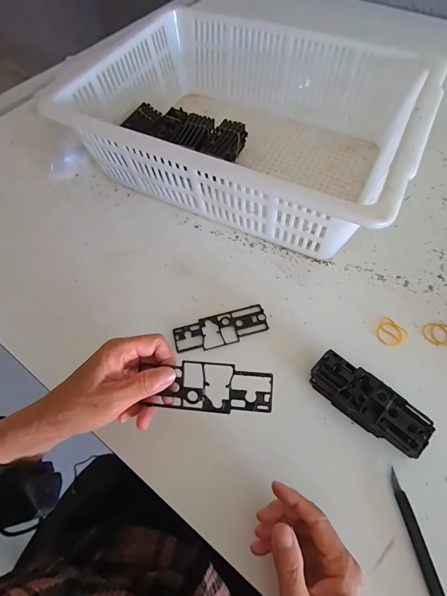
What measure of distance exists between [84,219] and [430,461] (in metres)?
0.56

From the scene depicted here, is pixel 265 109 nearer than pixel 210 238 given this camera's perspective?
No

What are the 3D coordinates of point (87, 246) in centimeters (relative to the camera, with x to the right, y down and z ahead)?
(-20.8, -7.8, 47.9)

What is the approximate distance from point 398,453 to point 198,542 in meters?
0.27

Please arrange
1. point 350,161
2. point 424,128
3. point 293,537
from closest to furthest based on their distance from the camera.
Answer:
point 293,537
point 424,128
point 350,161

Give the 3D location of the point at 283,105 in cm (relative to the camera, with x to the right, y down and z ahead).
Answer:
(11.8, -37.8, 61.6)

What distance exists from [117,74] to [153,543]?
2.254 feet

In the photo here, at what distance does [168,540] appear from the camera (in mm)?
376

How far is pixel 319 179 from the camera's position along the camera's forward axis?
0.53 metres

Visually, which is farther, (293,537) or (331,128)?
(331,128)

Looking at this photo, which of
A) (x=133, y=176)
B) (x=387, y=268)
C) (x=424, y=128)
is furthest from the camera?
(x=133, y=176)

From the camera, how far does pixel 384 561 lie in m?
0.29

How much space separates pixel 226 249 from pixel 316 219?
0.15 m

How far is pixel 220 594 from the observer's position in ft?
1.15

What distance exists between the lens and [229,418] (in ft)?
1.26

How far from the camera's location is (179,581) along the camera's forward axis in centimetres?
33.9

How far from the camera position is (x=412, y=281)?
0.44m

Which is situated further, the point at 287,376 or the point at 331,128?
the point at 331,128

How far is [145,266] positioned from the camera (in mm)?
473

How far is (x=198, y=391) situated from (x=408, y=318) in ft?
0.99

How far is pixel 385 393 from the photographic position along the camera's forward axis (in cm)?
33.0

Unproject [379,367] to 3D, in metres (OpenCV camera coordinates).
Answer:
(0.189, 0.084, 0.379)

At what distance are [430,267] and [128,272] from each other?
440 mm
